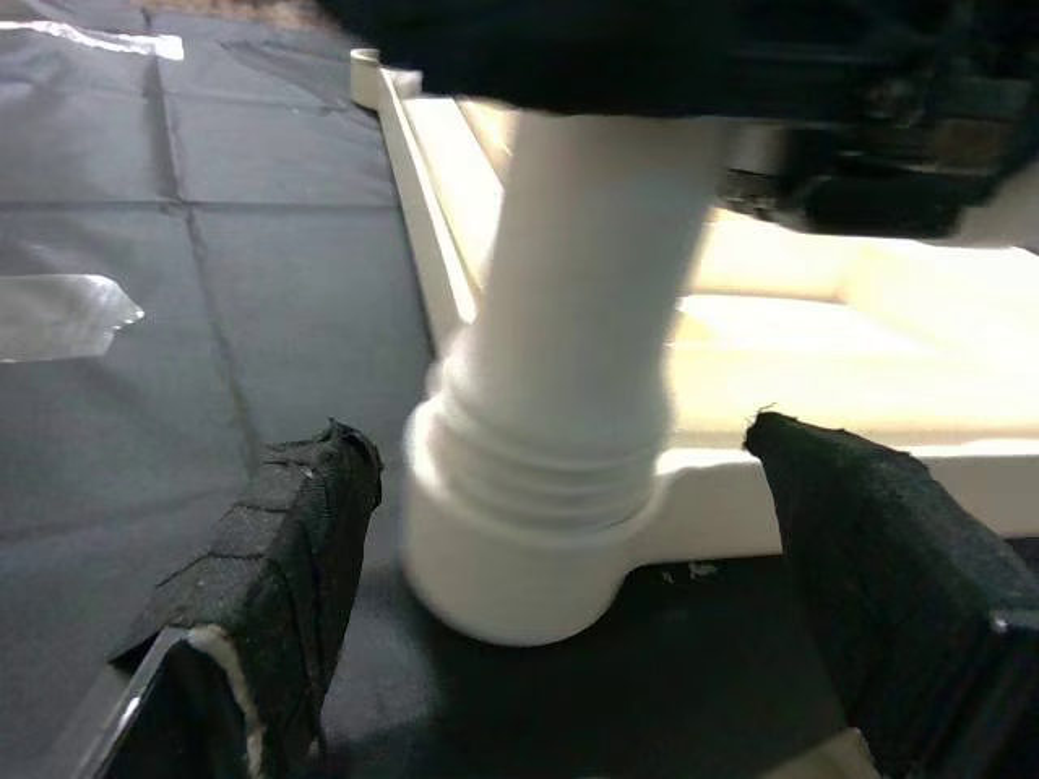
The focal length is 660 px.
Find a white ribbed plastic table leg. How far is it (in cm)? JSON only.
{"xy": [536, 438], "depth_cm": 12.0}
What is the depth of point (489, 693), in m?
0.145
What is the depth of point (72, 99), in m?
0.404
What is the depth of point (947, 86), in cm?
7.9
